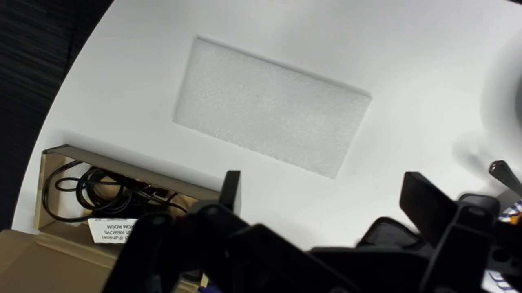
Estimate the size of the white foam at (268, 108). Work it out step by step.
True span ~ 23.2 cm
Endpoints: (184, 79), (352, 137)
Span in the image = sqrt((352 - 184)**2 + (137 - 79)**2) = 178 px
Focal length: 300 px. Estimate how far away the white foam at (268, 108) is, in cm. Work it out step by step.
Depth = focal length * true span / span in the image = 300 * 23.2 / 178 = 39.1 cm
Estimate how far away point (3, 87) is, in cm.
131.5
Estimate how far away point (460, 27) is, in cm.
34.1
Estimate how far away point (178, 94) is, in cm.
40.2
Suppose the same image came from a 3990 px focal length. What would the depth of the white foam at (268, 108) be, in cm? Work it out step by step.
Depth = focal length * true span / span in the image = 3990 * 23.2 / 178 = 520.0 cm
